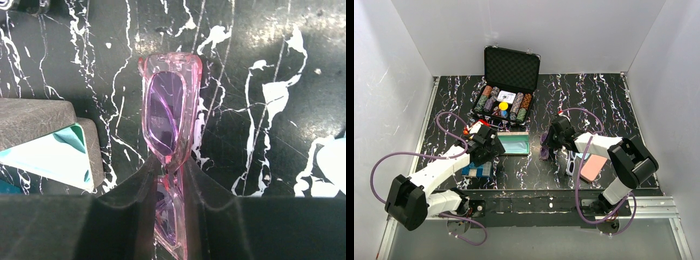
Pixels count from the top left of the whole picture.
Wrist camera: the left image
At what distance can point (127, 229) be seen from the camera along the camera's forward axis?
0.051 meters

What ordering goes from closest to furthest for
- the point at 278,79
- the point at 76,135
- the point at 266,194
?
the point at 278,79, the point at 266,194, the point at 76,135

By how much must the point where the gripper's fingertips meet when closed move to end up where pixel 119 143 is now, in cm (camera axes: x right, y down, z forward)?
(-4.5, -1.0, 3.5)

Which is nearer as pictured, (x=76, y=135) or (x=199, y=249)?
(x=199, y=249)

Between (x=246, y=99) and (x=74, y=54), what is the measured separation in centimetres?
14.4

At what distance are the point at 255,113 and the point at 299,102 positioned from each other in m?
0.023

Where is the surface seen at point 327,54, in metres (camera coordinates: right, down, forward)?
(0.076, -0.038, 0.103)

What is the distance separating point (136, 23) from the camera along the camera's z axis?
0.470 feet

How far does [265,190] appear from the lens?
138 millimetres

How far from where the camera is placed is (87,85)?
0.591 ft

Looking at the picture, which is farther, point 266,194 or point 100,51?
point 100,51

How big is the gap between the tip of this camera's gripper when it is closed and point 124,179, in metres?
0.067

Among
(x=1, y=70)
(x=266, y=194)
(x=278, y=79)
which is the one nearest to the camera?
(x=278, y=79)

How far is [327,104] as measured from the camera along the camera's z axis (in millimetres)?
109

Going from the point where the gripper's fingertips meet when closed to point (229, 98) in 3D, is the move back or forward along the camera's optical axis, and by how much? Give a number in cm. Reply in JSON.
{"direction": "back", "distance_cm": 1.9}

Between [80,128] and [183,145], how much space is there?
0.312 feet

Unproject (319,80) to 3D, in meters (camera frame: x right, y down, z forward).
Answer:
(0.075, -0.026, 0.107)

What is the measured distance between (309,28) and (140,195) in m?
0.111

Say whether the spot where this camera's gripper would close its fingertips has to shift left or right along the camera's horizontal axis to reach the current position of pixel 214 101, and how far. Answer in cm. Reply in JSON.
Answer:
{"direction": "right", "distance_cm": 2.8}

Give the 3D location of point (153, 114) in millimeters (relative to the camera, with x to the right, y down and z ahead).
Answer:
(-13, -12, 138)

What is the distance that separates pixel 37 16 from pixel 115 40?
8.7 centimetres

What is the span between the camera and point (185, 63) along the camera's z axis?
12.3 cm

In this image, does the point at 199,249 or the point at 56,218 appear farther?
the point at 199,249

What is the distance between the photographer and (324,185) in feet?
0.398

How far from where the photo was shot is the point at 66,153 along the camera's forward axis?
0.214m

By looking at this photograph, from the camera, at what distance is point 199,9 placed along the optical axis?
12.3 centimetres
